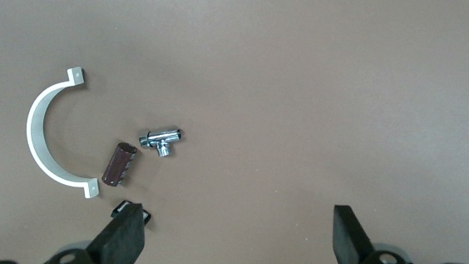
white curved bracket in frame ... yes
brown cylinder pixel ... (x=119, y=163)
